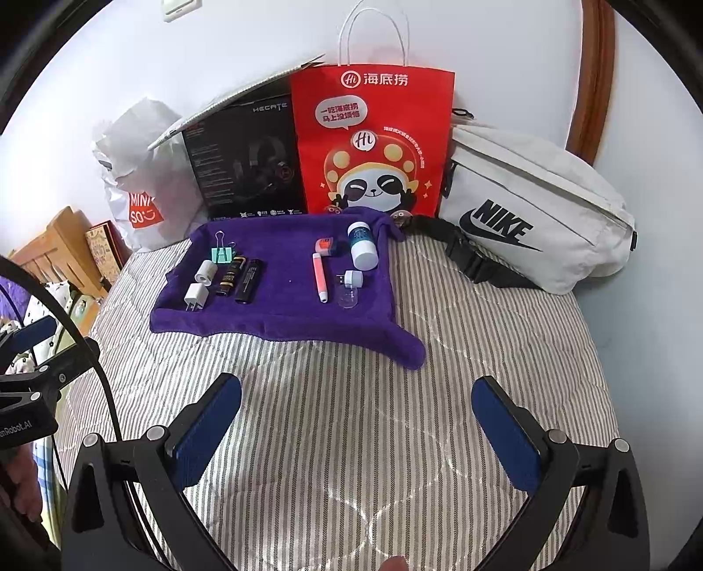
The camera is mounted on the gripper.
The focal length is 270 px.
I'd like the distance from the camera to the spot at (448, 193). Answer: 0.407m
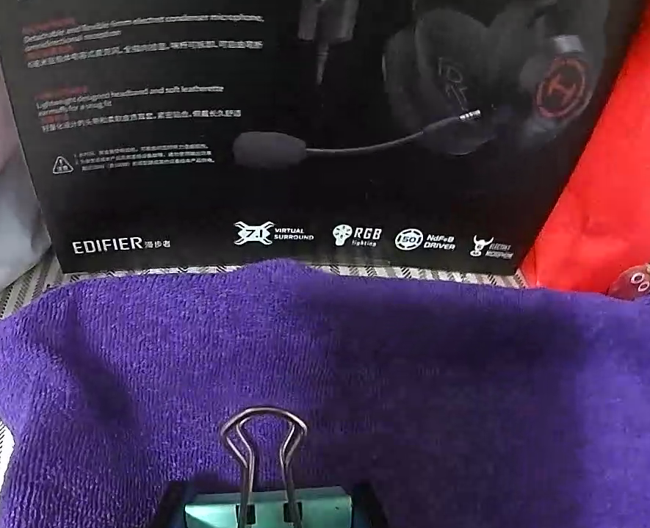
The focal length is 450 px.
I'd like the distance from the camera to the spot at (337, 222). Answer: 0.173m
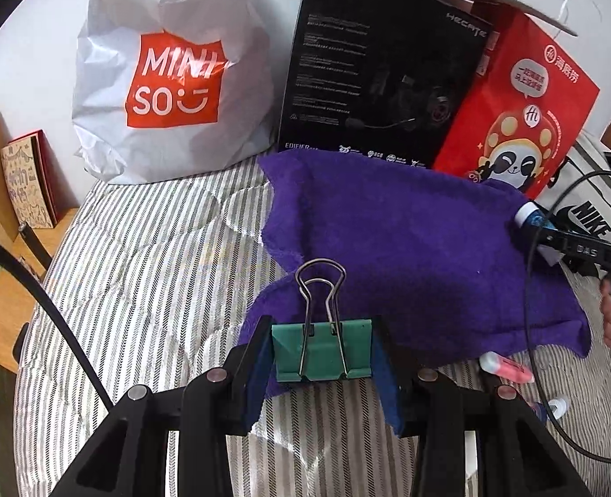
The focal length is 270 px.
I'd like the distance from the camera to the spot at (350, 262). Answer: 0.228m
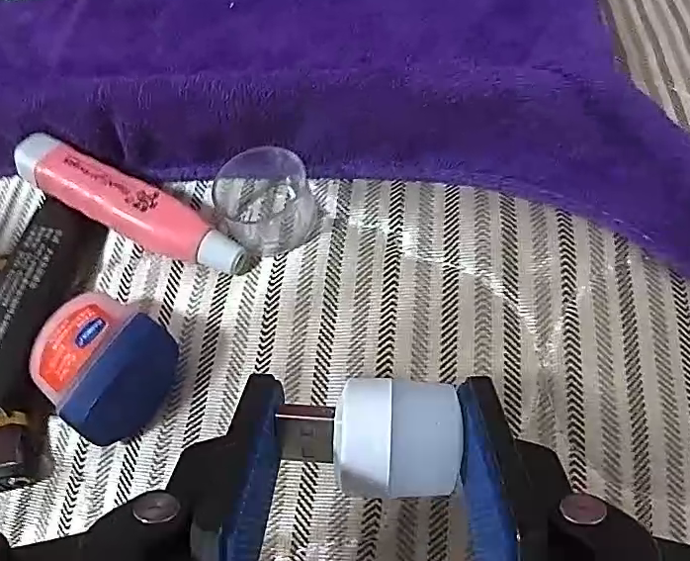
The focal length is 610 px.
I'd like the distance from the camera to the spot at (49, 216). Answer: 0.179m
